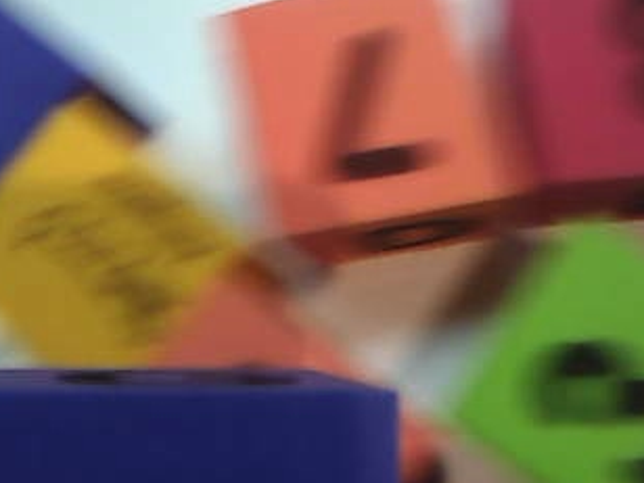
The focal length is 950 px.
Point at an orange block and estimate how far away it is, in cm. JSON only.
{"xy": [379, 157], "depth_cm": 18.5}
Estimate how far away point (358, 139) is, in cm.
18.6
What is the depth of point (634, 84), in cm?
17.7
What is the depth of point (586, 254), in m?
0.173
